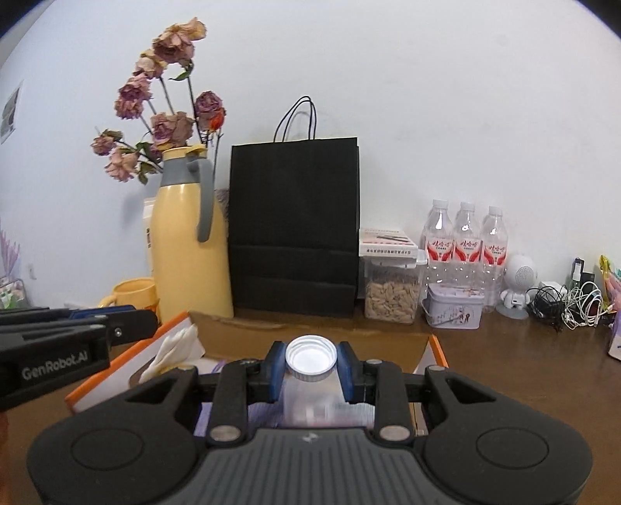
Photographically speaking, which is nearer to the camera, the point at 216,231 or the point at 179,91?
the point at 216,231

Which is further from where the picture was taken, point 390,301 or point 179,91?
point 179,91

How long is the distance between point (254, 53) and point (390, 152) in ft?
1.33

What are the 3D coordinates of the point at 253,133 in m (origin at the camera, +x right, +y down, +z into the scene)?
(-0.131, -0.332, 0.585)

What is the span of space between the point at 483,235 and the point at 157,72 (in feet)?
2.42

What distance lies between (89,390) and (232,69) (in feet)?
2.31

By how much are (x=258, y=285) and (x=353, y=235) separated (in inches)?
8.26

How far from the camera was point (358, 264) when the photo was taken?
0.51 m

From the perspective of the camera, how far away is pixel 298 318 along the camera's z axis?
0.53m

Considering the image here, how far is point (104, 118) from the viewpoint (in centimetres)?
65.2

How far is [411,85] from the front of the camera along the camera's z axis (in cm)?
47.9

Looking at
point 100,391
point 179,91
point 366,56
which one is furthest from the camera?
point 179,91

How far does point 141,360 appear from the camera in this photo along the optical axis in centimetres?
27.6

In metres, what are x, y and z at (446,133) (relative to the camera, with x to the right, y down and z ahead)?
(0.280, -0.306, 0.496)

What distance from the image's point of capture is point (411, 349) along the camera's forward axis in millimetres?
323

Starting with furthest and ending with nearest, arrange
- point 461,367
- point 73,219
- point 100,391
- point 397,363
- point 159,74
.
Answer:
point 73,219 > point 159,74 > point 461,367 > point 397,363 > point 100,391

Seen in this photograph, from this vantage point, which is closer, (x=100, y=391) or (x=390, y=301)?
(x=100, y=391)

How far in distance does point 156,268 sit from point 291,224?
0.831ft

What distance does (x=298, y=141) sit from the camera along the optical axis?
0.48 metres

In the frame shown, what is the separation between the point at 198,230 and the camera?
1.331ft

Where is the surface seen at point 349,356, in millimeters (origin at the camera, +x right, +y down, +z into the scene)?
(16, 31, 117)

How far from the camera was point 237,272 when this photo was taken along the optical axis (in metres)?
0.57

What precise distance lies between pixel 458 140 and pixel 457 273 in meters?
0.28
